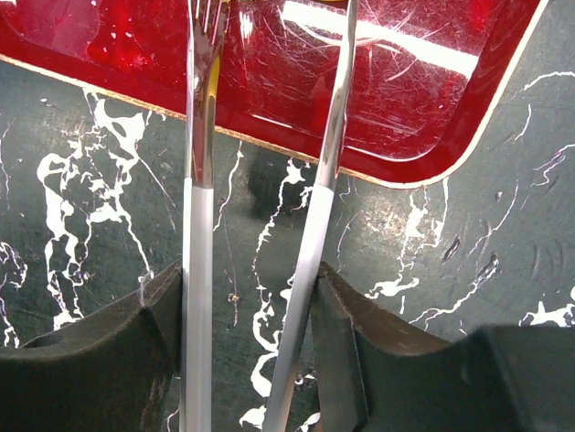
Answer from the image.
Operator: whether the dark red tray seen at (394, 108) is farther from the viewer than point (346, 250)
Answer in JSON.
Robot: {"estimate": false}
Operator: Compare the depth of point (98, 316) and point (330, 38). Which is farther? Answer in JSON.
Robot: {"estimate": "point (330, 38)"}
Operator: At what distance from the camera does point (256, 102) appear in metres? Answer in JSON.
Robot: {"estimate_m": 0.189}
